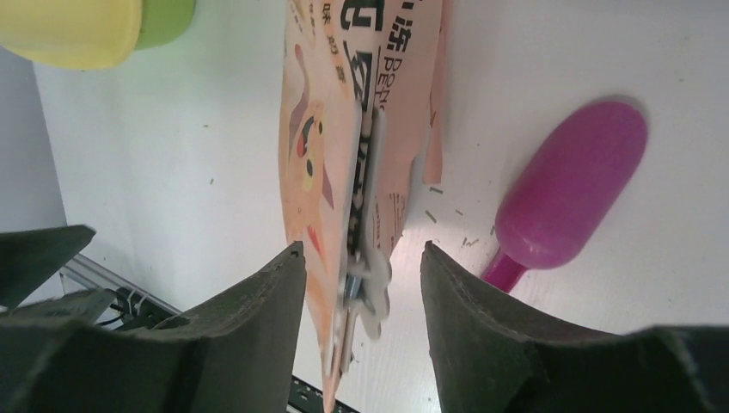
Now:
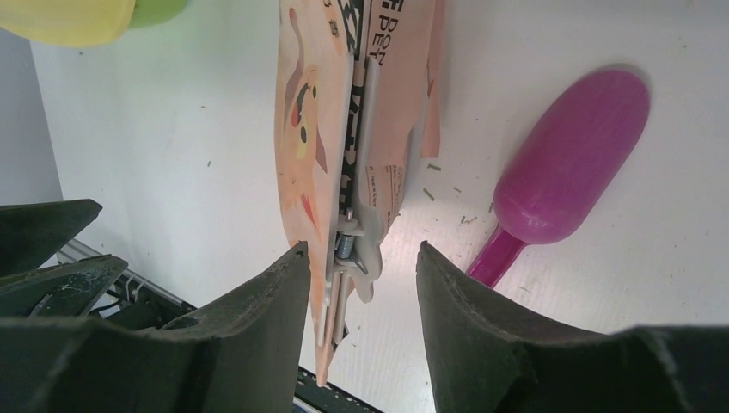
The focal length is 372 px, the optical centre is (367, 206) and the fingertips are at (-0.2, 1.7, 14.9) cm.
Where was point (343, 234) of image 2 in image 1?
[351, 275]
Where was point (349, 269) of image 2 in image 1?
[357, 307]
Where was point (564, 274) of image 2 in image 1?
[565, 295]
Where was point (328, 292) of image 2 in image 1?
[337, 330]
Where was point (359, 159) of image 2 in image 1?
[367, 204]
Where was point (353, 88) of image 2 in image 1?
[361, 137]
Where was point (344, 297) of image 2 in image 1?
[351, 330]
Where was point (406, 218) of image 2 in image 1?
[408, 239]
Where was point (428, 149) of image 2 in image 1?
[430, 175]
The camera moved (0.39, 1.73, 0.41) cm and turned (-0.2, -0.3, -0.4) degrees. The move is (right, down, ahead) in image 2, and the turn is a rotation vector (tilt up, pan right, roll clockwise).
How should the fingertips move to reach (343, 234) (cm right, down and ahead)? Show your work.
Match in image 1: (351, 275)
Lens distortion: small
Without the rotation = (351, 275) rotated by (0.2, 0.3, 0.4) degrees = (352, 274)
Shift in y = 274 - 234 = 40 px
Pixels from centre = 274 - 206 = 68 px
Depth = (focal length * move down - pixels from centre * move ahead) / shift = (372 * 1.73 - 68 * 0.41) / 40 = (643.56 - 27.88) / 40 = 615.68 / 40 = 15.4 cm
Right of the camera = (x - centre x) * depth / focal length = (343 - 367) * 15.4 / 372 = -1.0 cm
Down from the camera = (y - centre y) * depth / focal length = (234 - 206) * 15.4 / 372 = 1.2 cm
From the fingertips = (right, down, depth) - fingertips = (-1.0, 1.2, 15.4) - (-0.2, 1.7, 14.9) = (-0.8, -0.5, 0.5) cm
Is that point where the fingertips would close? maybe
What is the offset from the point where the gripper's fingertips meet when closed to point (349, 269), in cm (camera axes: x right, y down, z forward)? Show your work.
Match in image 1: (357, 307)
Lens distortion: small
Without the rotation = (357, 307) rotated by (0.2, 0.3, 0.4) degrees = (358, 306)
Shift in y = 306 - 269 = 37 px
Pixels from centre = 306 - 206 = 100 px
Depth = (focal length * move down - pixels from centre * move ahead) / shift = (372 * 1.73 - 100 * 0.41) / 37 = (643.56 - 41) / 37 = 602.56 / 37 = 16.3 cm
Right of the camera = (x - centre x) * depth / focal length = (349 - 367) * 16.3 / 372 = -0.8 cm
Down from the camera = (y - centre y) * depth / focal length = (269 - 206) * 16.3 / 372 = 2.8 cm
From the fingertips = (right, down, depth) - fingertips = (-0.8, 2.8, 16.3) - (-0.2, 1.7, 14.9) = (-0.6, 1.1, 1.4) cm
Is that point where the fingertips would close? maybe
